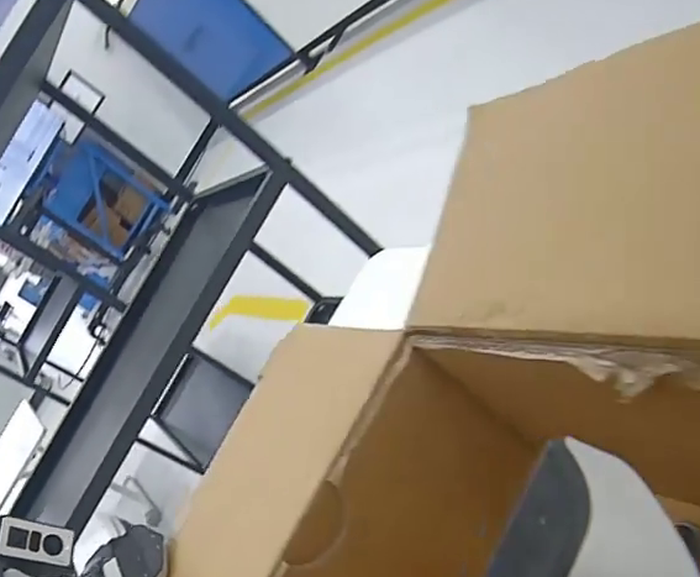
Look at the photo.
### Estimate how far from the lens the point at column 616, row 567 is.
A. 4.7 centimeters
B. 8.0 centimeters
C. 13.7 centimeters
B

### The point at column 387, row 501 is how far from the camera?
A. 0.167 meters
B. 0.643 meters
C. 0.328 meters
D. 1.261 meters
C

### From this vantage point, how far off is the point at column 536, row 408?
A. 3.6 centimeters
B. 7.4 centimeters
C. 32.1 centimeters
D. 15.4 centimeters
C

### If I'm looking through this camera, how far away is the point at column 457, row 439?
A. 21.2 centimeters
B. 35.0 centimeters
B

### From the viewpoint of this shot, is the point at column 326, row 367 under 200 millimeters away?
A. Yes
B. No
B

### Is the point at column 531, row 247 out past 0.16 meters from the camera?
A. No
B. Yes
B

